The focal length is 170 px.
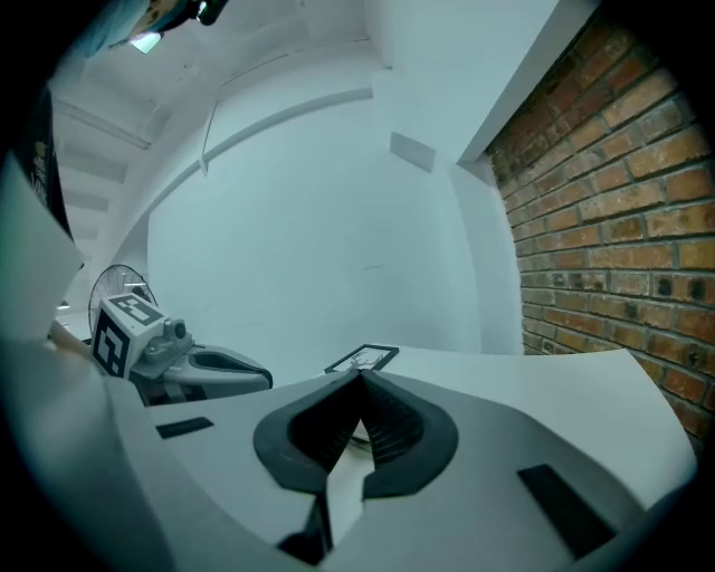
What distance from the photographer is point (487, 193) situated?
0.525m

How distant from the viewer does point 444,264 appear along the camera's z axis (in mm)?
695

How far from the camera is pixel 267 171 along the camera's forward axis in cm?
78.2

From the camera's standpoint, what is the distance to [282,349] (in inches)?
31.31

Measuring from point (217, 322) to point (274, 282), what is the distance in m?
0.516

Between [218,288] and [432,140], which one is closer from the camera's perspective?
[432,140]

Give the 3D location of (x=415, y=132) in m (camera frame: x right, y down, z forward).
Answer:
(0.240, -0.654, 0.564)

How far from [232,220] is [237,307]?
0.505 meters

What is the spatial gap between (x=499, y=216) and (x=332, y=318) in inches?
32.66

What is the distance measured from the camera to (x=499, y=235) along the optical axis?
525 mm

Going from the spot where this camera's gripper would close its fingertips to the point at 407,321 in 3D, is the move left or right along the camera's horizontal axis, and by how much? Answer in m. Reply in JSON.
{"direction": "right", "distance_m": 0.218}

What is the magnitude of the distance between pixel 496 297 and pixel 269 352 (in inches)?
42.67

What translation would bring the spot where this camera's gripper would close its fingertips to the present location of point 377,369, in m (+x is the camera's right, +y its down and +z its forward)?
(0.056, 0.186, 0.334)

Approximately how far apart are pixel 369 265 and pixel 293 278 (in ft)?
1.201

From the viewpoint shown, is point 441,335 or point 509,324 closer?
point 509,324

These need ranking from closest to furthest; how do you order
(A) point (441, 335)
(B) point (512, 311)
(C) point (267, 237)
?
(B) point (512, 311) < (A) point (441, 335) < (C) point (267, 237)

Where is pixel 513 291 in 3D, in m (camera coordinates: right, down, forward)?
(0.599, 0.028, 0.523)

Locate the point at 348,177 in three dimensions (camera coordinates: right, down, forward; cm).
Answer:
(-5.5, -51.4, 73.3)

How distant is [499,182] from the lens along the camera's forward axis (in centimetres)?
48.6

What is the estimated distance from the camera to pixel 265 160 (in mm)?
783

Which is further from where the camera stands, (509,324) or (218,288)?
(218,288)

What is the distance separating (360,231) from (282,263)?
40.7 centimetres

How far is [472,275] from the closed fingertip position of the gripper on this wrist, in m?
0.638

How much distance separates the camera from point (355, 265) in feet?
2.426

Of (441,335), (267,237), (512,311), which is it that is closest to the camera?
(512,311)

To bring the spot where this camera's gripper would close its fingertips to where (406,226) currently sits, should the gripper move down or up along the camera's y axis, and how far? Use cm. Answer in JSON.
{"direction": "up", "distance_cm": 30.8}

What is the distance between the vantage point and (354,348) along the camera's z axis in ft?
2.456
